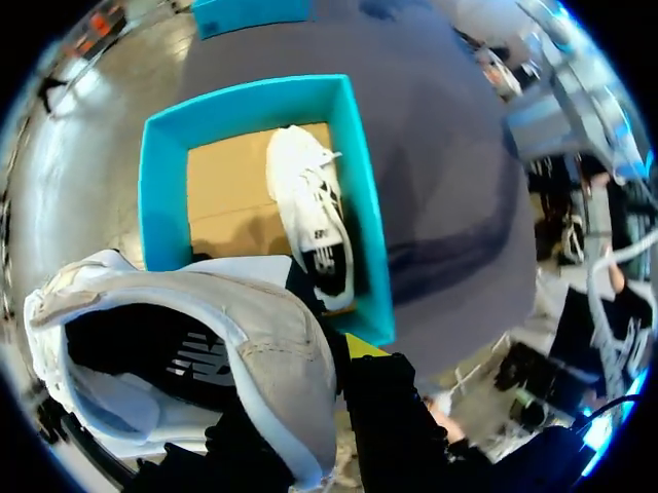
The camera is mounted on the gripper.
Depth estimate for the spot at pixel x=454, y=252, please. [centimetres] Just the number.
41.9
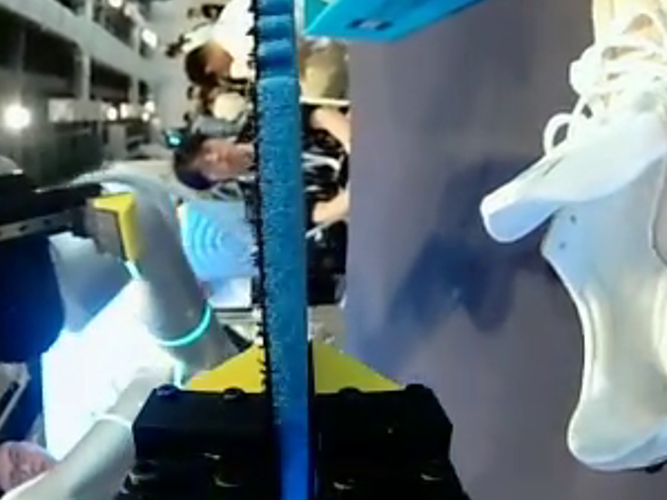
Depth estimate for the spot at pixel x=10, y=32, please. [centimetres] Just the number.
532.8
